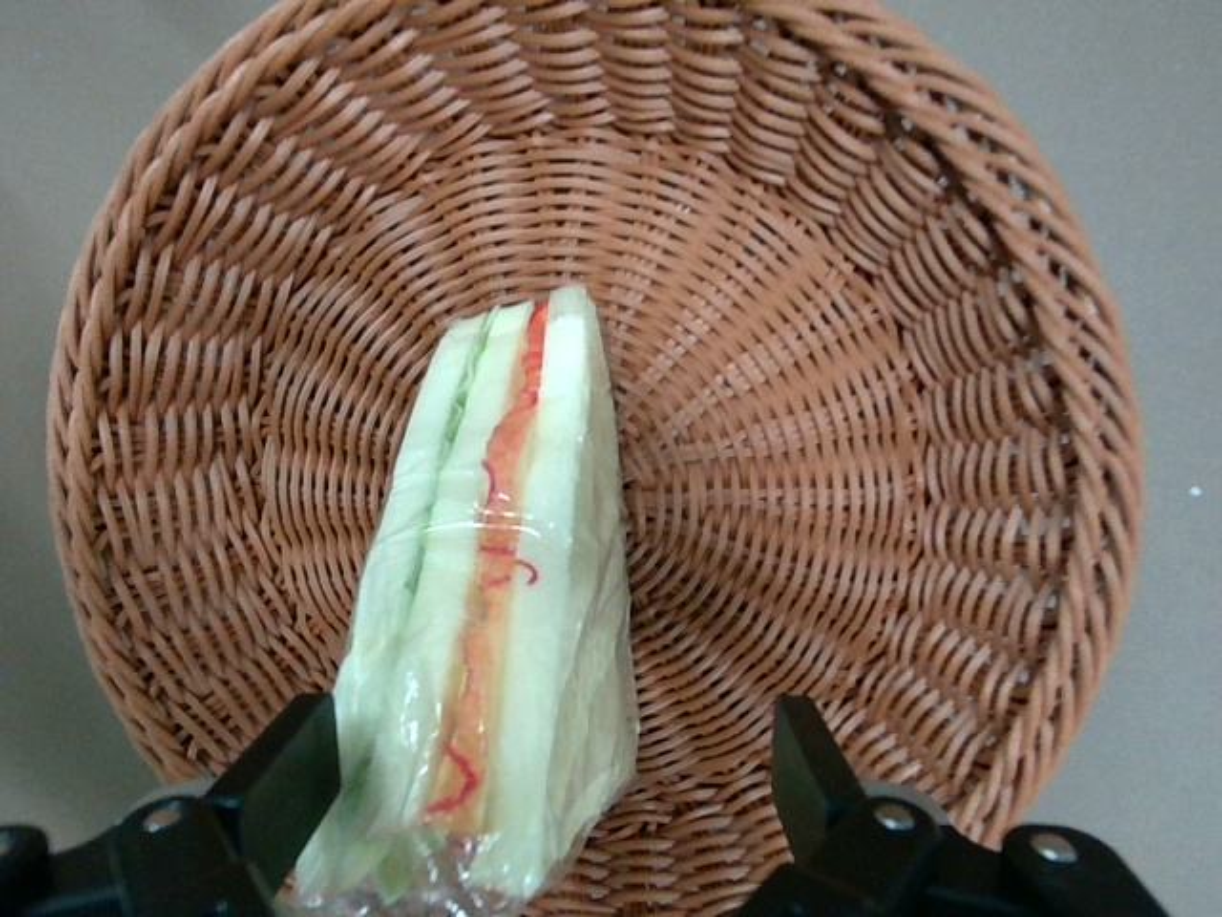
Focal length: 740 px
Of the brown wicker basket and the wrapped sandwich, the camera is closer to the wrapped sandwich.
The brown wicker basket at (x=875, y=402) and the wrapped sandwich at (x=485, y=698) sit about 14.2 cm from each other.
